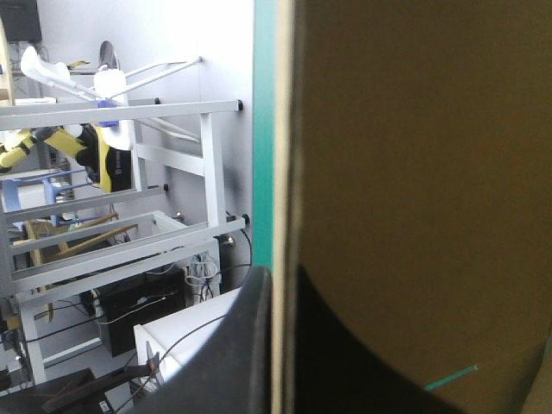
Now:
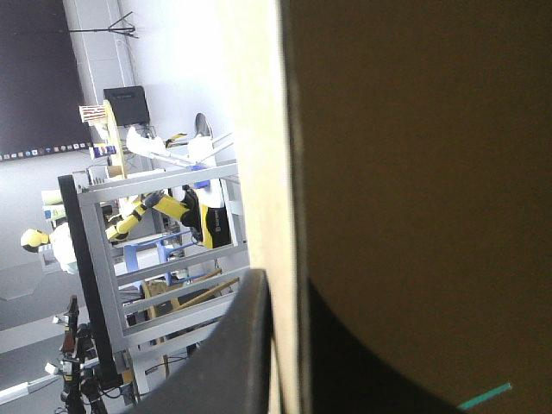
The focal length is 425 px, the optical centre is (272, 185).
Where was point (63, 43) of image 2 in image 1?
out of view
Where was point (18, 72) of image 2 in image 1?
out of view
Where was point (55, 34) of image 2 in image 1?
out of view
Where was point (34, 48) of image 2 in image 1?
out of view
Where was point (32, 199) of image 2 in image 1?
out of view
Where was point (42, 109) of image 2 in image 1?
out of view
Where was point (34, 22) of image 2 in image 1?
out of view
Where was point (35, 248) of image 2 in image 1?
out of view
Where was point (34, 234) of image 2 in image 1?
out of view
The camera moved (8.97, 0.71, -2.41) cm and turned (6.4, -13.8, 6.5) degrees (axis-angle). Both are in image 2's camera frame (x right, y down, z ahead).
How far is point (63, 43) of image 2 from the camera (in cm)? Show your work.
Match in image 1: out of view, so can't triangulate
Depth by eye ≈ 443.0 cm
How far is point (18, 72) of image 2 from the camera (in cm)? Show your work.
Match in image 1: out of view, so can't triangulate
Depth by eye ≈ 421.4 cm
